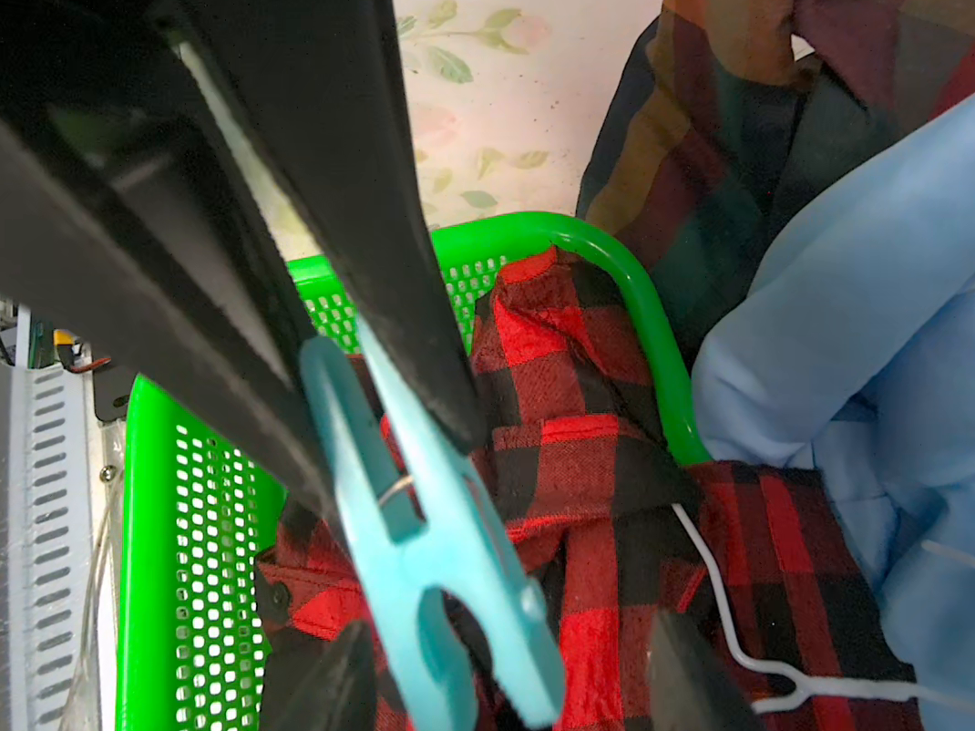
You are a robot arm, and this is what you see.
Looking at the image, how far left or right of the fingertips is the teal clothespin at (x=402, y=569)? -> 1.2 cm to the left to line up with the teal clothespin at (x=402, y=569).
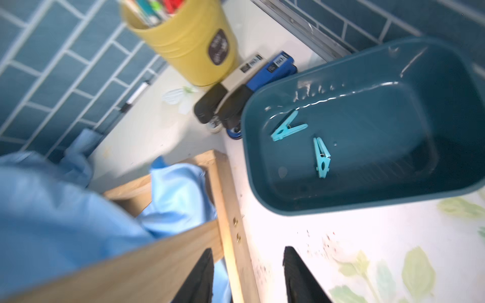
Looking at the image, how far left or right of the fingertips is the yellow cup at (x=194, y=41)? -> 6.6 cm to the left to line up with the yellow cup at (x=194, y=41).
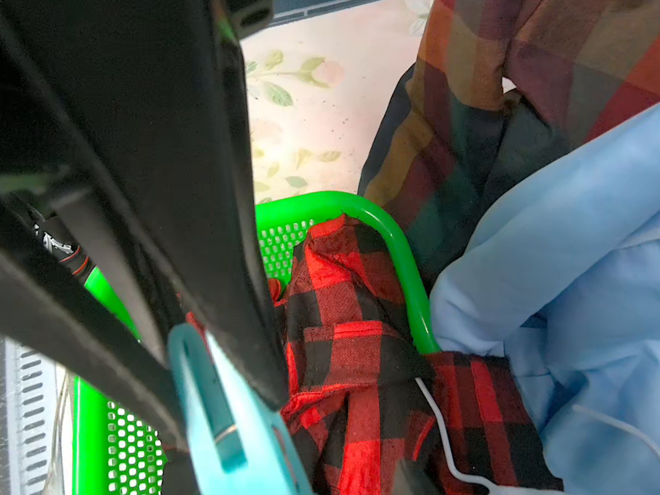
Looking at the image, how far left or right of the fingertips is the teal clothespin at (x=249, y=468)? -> 1.1 cm to the left to line up with the teal clothespin at (x=249, y=468).
